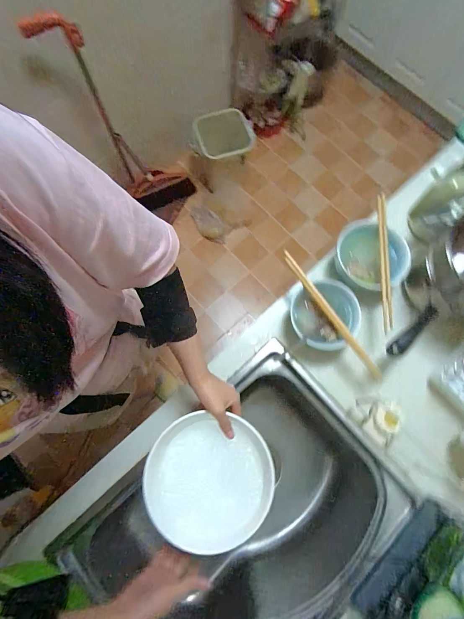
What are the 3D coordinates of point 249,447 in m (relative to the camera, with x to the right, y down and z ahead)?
(0.030, 0.235, 0.505)

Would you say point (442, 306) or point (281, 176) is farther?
point (281, 176)

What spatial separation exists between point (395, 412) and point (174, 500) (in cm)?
43.0

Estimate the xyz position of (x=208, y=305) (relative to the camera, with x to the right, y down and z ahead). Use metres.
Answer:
(-0.122, -0.020, 1.517)

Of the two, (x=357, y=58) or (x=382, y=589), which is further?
(x=357, y=58)

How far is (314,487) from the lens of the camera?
0.755 meters

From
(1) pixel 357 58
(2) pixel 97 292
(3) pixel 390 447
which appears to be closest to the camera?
(2) pixel 97 292

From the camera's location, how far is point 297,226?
1.656 m

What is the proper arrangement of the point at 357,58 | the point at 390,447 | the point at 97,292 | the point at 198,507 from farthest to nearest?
the point at 357,58 → the point at 390,447 → the point at 198,507 → the point at 97,292

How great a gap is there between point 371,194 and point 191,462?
1535 millimetres

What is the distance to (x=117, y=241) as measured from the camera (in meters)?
0.313

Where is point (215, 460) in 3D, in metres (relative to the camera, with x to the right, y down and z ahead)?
(-0.028, 0.255, 0.498)

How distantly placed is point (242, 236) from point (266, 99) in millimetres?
658

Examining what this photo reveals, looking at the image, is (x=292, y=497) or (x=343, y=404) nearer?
(x=343, y=404)

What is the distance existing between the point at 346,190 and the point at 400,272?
1.122 m

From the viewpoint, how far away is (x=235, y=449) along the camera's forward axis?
1.657ft

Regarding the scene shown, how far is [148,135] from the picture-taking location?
128.2 cm

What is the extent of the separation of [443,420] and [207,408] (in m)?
0.472

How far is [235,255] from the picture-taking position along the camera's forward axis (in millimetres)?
1489

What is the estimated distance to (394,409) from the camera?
0.570 metres

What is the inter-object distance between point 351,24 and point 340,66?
200 mm

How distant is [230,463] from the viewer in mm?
497

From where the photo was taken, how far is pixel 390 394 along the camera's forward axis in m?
0.611
